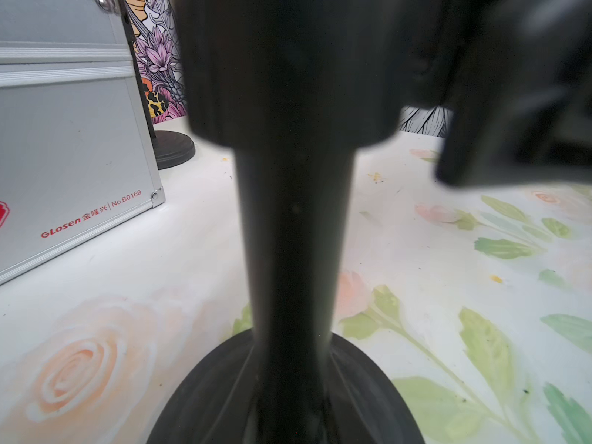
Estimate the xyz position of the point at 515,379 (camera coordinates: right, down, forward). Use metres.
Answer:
(0.118, 0.079, 0.138)

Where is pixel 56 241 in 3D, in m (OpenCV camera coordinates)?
(-0.176, 0.014, 0.181)

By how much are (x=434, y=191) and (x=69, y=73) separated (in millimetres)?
361

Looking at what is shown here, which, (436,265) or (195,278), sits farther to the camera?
(436,265)

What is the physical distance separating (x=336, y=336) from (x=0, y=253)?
0.712 ft

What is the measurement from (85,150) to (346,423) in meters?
0.225

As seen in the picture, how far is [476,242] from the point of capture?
9.20 inches

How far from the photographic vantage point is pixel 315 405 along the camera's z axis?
7.1 cm

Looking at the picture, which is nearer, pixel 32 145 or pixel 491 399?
pixel 491 399

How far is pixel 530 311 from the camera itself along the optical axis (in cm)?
17.5

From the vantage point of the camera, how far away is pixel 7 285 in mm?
165

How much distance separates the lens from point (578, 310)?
17.7 centimetres

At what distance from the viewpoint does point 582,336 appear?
0.532 ft

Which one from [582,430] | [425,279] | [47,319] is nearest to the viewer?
[582,430]

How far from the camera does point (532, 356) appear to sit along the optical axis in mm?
149

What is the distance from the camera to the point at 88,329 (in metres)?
0.146

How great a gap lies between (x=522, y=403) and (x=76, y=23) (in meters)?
0.328
